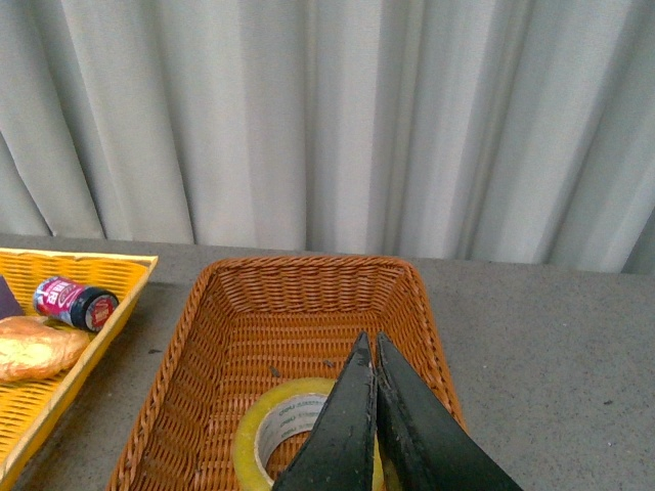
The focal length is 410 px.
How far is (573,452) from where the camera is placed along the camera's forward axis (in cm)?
34.8

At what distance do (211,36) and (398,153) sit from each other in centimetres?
27.3

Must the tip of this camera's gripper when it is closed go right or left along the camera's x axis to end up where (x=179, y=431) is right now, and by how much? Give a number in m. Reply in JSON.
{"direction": "left", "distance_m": 0.125}

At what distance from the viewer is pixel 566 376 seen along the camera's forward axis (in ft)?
1.375

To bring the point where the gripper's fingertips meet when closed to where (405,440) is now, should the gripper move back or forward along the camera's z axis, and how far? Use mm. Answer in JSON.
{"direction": "back", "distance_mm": 36}

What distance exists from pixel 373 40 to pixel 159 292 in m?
0.405

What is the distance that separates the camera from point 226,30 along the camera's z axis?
452 mm

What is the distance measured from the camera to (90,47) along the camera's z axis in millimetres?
453

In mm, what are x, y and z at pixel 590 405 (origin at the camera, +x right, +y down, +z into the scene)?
(253, 150, 390)

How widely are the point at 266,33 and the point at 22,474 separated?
477 millimetres

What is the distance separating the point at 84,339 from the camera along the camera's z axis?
1.372 feet

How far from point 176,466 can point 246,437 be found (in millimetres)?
66

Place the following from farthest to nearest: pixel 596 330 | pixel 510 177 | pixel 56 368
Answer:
pixel 510 177 → pixel 596 330 → pixel 56 368

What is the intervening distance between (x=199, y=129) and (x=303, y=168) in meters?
0.147

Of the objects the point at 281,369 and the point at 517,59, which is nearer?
the point at 281,369

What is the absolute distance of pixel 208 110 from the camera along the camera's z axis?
0.520 meters

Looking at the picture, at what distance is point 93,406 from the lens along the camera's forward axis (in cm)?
38.3

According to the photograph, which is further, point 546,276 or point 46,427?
point 546,276

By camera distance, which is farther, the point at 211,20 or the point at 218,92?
the point at 218,92

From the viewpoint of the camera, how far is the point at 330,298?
483mm

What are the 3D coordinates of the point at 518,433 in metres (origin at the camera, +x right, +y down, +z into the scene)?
(0.171, 0.164, 0.363)

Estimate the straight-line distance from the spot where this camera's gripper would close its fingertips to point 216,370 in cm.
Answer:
33.3

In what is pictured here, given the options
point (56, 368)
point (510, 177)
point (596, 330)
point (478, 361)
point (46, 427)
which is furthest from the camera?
point (510, 177)

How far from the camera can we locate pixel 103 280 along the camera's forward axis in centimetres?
48.9

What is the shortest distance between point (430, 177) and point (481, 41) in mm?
175

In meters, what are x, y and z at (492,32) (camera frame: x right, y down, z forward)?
(0.181, -0.241, 0.445)

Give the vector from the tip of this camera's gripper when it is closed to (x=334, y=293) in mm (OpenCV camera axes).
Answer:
(-1, 28, 381)
